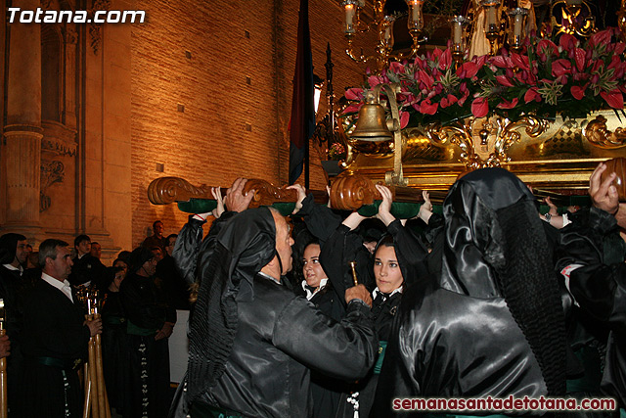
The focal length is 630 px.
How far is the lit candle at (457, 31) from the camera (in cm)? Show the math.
Endpoints: (457, 21), (456, 43)
True span ~ 15.6 cm
Span in pixels = sqrt((457 - 456)**2 + (43 - 21)**2) = 22 px
Distance = focal length * true span / span in pixels = 630 * 15.6 / 22 = 446.7 cm
